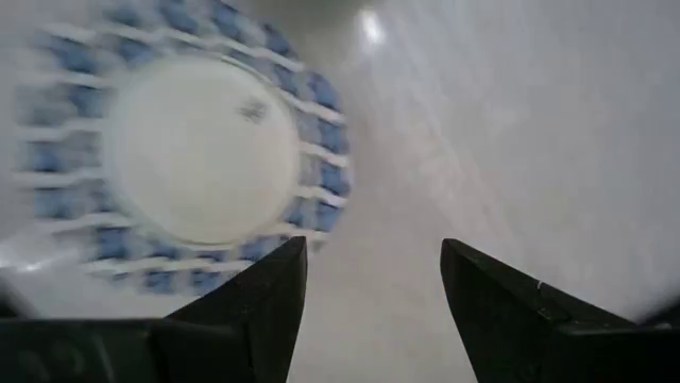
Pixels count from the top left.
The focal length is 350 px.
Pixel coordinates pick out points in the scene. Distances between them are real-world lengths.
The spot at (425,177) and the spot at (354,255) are 8.0 cm apart.
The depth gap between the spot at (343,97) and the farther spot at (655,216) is 8.1 cm.
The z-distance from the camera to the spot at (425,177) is 26.2 cm.
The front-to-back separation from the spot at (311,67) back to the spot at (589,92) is 3.8 cm.
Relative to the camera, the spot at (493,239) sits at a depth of 28.9 cm.
